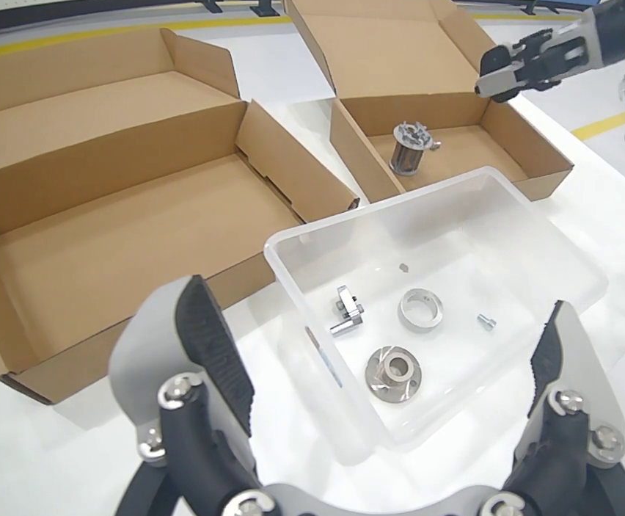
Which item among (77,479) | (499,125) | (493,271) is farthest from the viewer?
(499,125)

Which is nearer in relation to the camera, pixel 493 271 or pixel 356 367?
pixel 356 367

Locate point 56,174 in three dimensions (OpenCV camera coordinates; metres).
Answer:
(-0.270, -0.087, 0.408)

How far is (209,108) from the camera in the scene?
1.534ft

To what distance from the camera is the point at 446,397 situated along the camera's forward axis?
332mm

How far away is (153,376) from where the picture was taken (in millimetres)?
97

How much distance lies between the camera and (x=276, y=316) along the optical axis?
371 mm

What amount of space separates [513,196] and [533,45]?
5.96 inches

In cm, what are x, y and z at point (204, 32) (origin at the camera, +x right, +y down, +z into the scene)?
(-51.0, -106.4, 179.6)

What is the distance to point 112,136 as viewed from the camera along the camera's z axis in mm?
423

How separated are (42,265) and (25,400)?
139mm

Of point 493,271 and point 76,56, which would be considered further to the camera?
point 76,56

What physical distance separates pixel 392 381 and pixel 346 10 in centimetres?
62.2

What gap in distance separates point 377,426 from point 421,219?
25.3cm

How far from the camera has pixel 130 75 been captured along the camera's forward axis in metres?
0.55

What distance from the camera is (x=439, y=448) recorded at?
0.988ft

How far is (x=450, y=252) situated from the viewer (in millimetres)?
449
